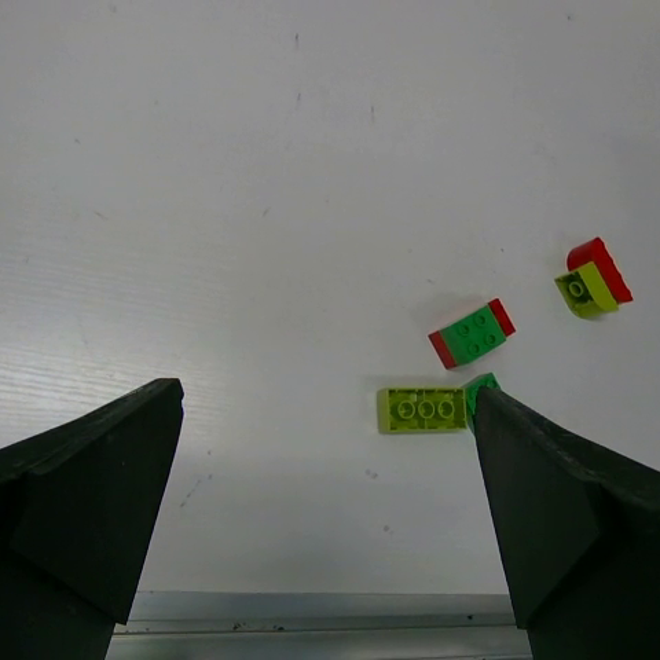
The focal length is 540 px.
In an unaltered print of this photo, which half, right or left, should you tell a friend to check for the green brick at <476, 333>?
Right
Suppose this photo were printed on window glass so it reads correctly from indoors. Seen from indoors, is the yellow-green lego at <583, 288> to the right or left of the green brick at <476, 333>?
Right
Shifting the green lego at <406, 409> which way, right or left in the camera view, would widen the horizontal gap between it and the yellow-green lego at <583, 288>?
Left
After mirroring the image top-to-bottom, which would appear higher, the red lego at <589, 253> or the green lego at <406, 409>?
The green lego
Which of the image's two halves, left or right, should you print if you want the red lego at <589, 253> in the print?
Right
